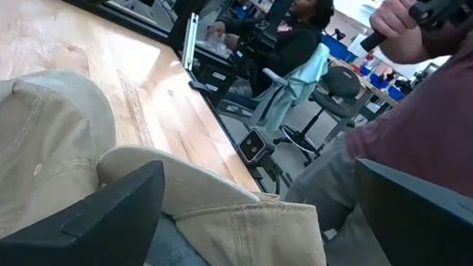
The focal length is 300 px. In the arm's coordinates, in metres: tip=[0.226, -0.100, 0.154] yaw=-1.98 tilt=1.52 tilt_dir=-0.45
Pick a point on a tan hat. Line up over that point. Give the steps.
Tan hat: pixel (15, 160)
Where the gripper would land: below the image
Offset right in the image: about -0.111 m
Offset up in the image: about 0.090 m
Image right, in the arm's axes = (cos(yaw), sin(yaw)) = (cos(-1.98), sin(-1.98)) = (-0.398, -0.917)
Image up, in the arm's axes = (-sin(yaw), cos(yaw)) = (0.917, -0.398)
Move = offset right * image right + offset up * image up = -0.111 * (-0.398, -0.917) + 0.090 * (0.917, -0.398) = (0.127, 0.066) m
Target = tip + move = (0.226, -0.100) + (0.127, 0.066) = (0.353, -0.034) m
Length of the move = sqrt(0.127^2 + 0.066^2) = 0.143 m
Lined up before the move (within 0.02 m)? 0.143 >= 0.02, so no
